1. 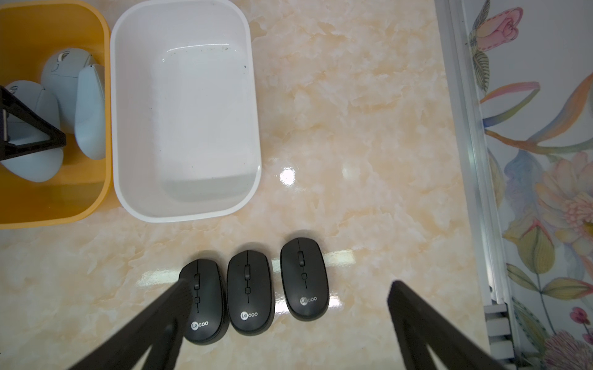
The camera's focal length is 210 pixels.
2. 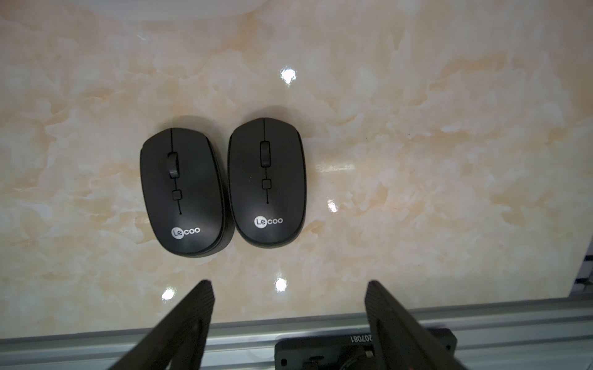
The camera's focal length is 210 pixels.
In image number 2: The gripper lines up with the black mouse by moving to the left.
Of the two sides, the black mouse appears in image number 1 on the left.
